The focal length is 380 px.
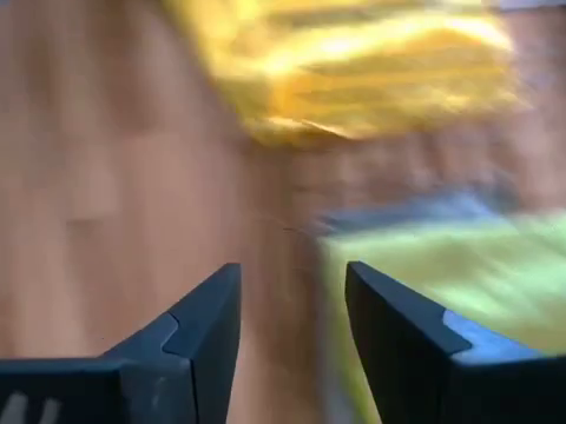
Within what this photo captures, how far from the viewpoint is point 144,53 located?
10.91 inches

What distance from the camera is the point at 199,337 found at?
0.063 metres

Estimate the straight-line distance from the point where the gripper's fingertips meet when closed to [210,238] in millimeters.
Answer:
168

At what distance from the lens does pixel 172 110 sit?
27.5 centimetres

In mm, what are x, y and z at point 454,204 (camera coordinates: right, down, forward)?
(124, -6, 287)

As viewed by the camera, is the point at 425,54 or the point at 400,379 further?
the point at 425,54

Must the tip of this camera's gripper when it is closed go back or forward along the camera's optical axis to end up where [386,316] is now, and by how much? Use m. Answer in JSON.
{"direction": "back", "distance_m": 0.029}

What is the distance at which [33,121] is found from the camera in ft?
0.868

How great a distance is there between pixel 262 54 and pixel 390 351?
239mm

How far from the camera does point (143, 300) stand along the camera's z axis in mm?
260

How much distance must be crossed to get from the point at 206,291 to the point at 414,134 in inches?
9.72

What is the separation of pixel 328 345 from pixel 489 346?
21.8 centimetres

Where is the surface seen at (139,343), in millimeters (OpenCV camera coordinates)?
(-23, 21, 60)

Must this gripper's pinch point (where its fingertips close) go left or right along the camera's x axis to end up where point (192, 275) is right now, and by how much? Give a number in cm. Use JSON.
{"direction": "left", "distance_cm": 6.7}

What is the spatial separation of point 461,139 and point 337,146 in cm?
9.3

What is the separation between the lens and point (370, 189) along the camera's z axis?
0.926ft

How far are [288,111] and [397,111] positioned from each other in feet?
0.269

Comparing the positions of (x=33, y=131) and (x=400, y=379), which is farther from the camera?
(x=33, y=131)

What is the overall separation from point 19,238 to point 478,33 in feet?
1.200

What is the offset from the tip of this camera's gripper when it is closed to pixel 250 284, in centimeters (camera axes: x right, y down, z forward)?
(-2.7, 3.2, 15.8)

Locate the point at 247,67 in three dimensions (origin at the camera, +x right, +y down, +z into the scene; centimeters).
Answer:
(-2.6, -10.1, 26.7)

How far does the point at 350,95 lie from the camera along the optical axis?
280 mm

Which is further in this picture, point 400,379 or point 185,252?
point 185,252

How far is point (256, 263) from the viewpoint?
0.885 ft

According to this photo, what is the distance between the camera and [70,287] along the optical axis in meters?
0.256
